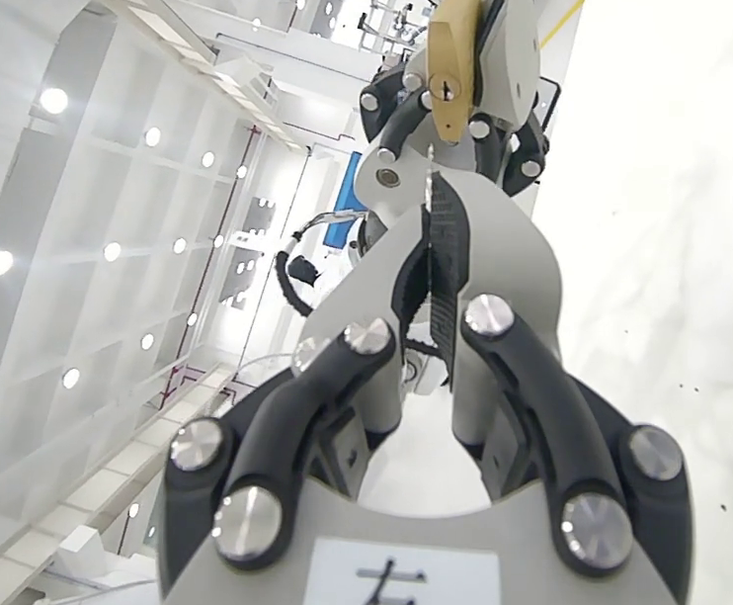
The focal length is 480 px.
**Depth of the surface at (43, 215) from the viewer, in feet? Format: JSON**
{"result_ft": 12.7}

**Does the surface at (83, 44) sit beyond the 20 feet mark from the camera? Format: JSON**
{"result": false}

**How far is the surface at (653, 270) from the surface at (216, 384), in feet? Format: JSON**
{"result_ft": 21.9}

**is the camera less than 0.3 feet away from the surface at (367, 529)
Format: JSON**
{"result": true}

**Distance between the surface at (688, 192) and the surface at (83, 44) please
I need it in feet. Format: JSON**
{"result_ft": 15.3}

